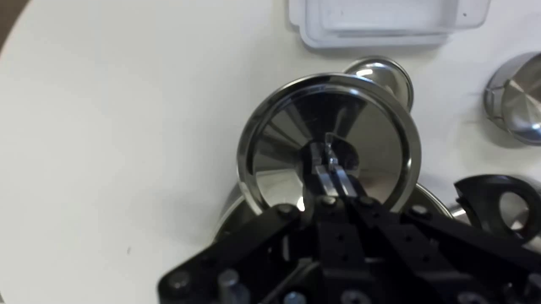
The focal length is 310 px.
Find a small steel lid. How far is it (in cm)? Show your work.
Position in the image: (335, 104)
Edge pixels: (239, 143), (419, 141)
Size in pixels = √((419 − 239)² + (143 − 141)²) = 180 px
True size ≈ 9.9 cm
Depth = focal length × true size / size in pixels = 310 × 9.9 / 180 = 17.1 cm
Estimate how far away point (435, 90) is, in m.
0.349
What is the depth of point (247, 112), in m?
0.361
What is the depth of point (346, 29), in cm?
32.3
